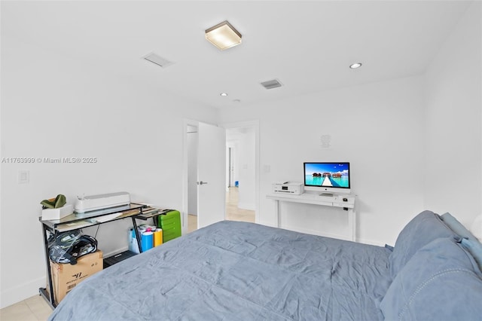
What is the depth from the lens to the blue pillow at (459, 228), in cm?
126.2
